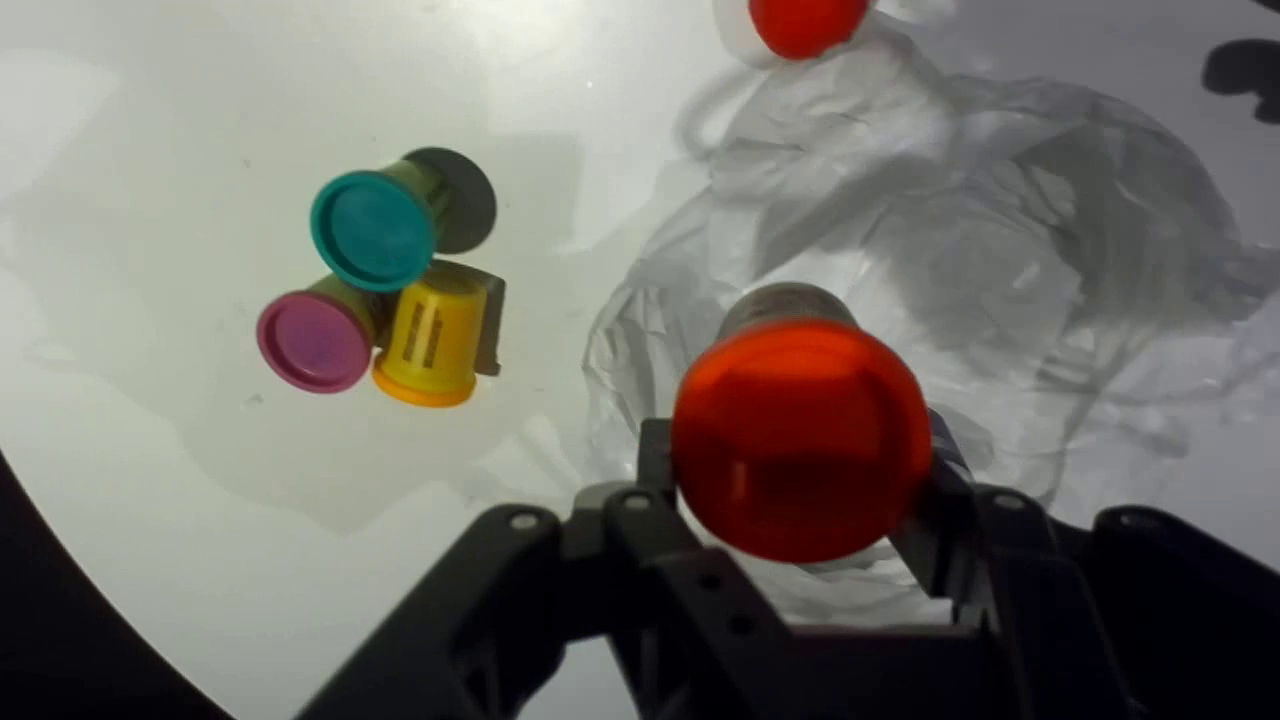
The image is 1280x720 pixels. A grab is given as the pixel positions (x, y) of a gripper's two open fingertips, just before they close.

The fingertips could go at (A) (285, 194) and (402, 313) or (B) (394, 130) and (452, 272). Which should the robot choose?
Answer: B

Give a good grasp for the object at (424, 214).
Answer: [[337, 145], [454, 273]]

